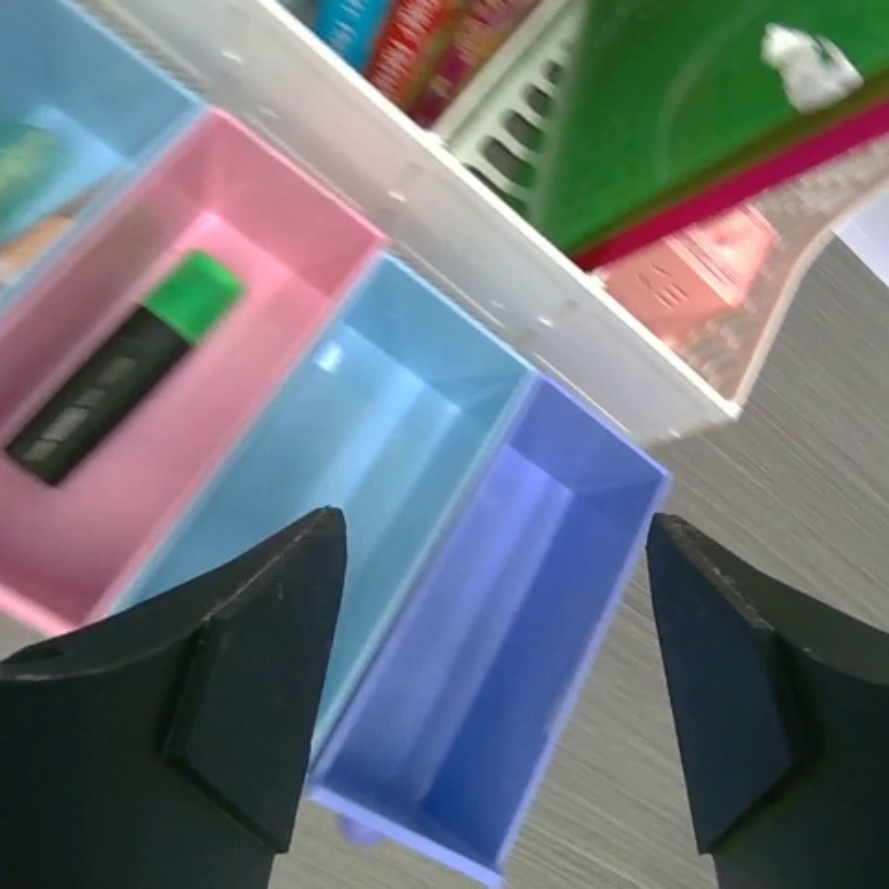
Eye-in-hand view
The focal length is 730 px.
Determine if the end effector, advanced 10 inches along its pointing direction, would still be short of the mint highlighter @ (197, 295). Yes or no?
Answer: no
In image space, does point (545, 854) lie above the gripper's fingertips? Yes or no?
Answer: no
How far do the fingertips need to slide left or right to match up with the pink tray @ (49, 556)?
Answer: left: 6.4 inches
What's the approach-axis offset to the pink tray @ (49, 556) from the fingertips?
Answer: 2.1 inches
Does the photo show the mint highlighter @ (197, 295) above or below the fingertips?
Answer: above
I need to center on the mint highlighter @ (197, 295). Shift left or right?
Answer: left
